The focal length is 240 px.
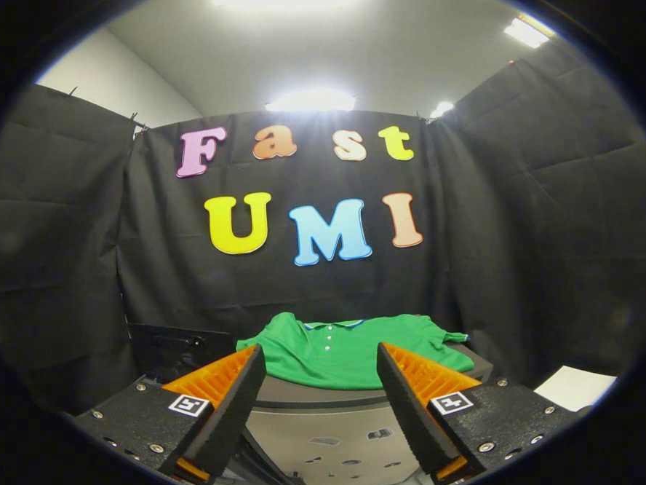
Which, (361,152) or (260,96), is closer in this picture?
(361,152)

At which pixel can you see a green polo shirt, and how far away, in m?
(343, 351), 0.369 m

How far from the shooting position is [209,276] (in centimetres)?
98.2

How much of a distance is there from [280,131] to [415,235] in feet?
3.04

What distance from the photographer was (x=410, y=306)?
1.01 m

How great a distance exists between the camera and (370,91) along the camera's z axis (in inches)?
80.07

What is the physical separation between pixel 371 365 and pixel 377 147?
1.17 m

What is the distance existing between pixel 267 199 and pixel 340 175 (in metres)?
0.37

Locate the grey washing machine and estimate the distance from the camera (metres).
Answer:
[327, 422], 0.230 metres

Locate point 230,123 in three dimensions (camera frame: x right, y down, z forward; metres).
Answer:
(-0.527, -0.776, 1.121)

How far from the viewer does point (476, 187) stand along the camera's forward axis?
2.888 ft

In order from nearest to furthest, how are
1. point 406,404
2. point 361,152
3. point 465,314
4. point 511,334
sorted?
point 406,404, point 511,334, point 465,314, point 361,152

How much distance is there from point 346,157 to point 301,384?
3.705ft

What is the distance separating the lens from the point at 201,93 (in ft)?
5.94

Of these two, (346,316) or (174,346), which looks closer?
(174,346)

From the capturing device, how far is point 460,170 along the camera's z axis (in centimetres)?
95.9

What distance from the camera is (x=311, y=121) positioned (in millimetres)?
1173

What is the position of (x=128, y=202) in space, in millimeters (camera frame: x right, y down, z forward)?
(-975, -235, 881)

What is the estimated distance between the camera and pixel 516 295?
67.2 cm
